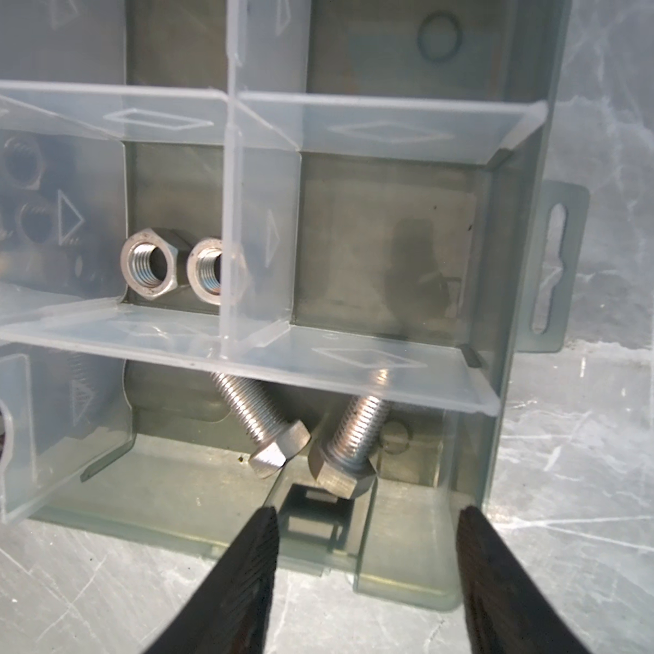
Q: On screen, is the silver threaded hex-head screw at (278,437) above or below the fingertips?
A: above
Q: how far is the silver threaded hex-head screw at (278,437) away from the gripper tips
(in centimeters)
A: 5.4 centimeters
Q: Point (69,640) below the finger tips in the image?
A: yes
